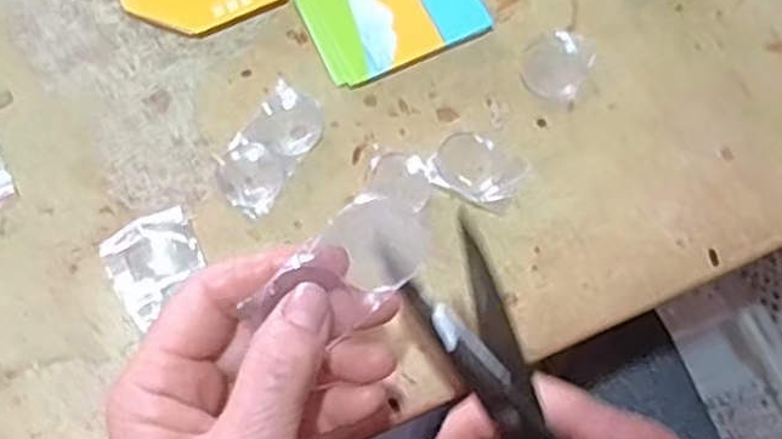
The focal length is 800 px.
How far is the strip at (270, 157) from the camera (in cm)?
35.8
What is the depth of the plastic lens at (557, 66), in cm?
36.3
